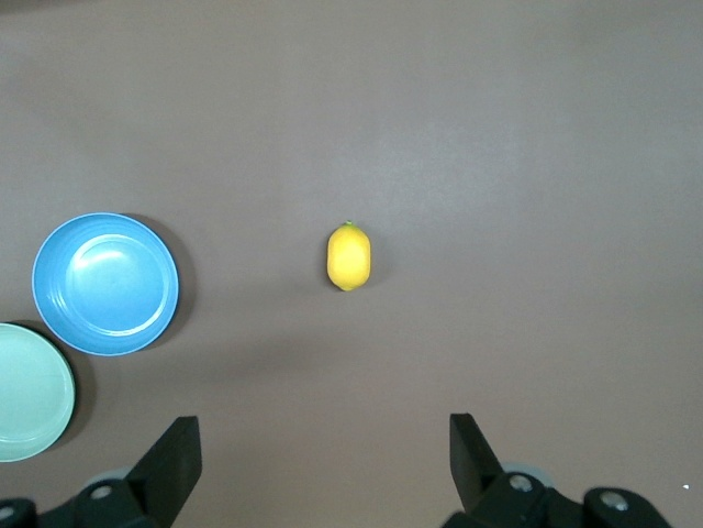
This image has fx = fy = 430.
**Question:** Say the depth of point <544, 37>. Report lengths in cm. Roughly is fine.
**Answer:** around 59 cm

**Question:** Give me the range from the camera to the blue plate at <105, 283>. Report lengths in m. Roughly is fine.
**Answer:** around 0.59 m

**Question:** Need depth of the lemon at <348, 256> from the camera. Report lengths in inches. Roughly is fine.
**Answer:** around 22 in

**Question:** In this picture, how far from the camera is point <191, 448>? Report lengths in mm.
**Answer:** around 142 mm

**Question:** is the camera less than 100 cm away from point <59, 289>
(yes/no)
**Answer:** yes

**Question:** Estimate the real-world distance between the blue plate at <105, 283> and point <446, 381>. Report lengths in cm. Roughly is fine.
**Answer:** around 51 cm

